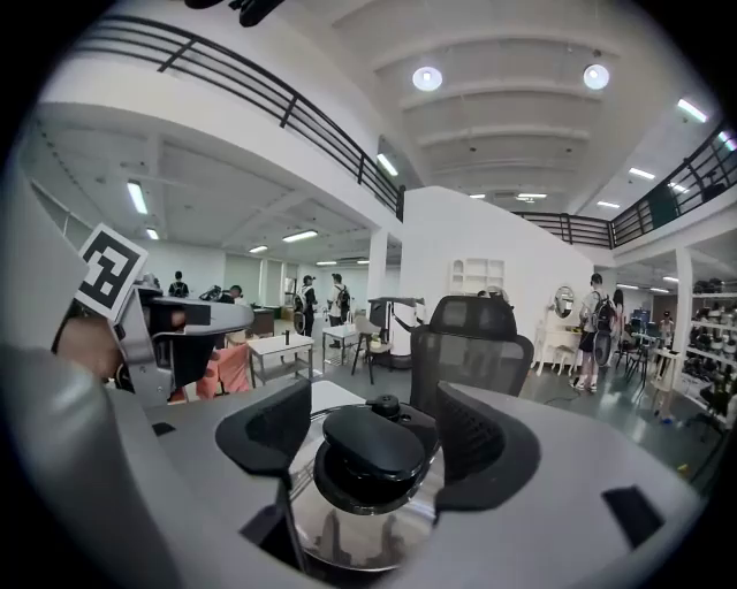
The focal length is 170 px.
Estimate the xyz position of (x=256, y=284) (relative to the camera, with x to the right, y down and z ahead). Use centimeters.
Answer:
(-406.9, -40.2, 533.4)

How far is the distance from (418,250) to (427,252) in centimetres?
21.9

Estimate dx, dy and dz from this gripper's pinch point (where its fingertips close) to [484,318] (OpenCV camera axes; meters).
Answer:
(0.460, 0.037, 0.539)

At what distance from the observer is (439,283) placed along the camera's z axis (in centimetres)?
335.4

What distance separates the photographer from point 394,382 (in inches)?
82.94

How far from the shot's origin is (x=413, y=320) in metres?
2.597

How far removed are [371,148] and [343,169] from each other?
55.50 inches

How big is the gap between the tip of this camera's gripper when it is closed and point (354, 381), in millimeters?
2257

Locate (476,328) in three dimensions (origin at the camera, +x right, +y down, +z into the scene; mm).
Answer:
(424, 134, 658)

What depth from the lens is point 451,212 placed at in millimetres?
3262

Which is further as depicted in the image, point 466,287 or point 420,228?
point 420,228

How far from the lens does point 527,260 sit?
8.189 ft

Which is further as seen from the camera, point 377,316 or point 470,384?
point 377,316

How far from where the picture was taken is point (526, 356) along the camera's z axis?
54.5cm

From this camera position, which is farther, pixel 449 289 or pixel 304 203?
pixel 449 289

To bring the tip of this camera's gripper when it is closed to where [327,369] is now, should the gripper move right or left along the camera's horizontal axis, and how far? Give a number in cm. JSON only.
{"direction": "left", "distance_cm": 67.6}

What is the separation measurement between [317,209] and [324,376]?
286.9 cm

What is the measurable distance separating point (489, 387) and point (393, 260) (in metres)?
5.355

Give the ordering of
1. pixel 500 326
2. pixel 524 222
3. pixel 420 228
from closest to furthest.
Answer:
pixel 500 326 < pixel 524 222 < pixel 420 228

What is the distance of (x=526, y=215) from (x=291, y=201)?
5551mm

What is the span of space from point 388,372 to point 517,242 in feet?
10.558

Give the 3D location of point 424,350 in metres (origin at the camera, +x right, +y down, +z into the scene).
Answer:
(0.226, 0.243, 0.748)

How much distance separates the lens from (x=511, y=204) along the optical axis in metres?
4.670

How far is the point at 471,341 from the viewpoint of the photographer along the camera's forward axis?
0.663 metres

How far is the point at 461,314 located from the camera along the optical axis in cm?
69.4

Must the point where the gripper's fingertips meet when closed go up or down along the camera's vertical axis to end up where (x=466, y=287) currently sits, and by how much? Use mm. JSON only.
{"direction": "up", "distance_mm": 228}

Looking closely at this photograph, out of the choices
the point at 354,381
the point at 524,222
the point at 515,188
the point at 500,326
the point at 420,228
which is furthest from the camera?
the point at 515,188
